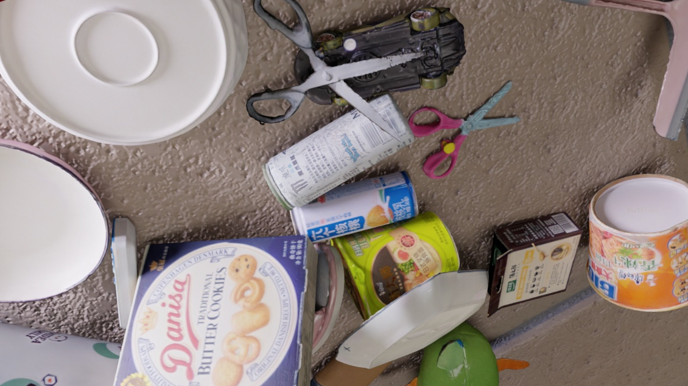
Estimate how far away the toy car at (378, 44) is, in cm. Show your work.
Edges: (294, 71), (465, 42)
Actual span parallel to the image plane: about 15.9 cm
Apparent span = sqrt((465 - 294)^2 + (71 - 42)^2) = 173 px
Focal length: about 560 px
Depth = focal length * actual span / apparent span = 560 * 15.9 / 173 = 51.5 cm
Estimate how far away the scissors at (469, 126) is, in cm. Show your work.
Edges: (408, 119), (510, 88)
Actual span parallel to the image plane: about 11.4 cm
Apparent span = sqrt((510 - 408)^2 + (119 - 88)^2) = 107 px
Depth = focal length * actual span / apparent span = 560 * 11.4 / 107 = 59.7 cm
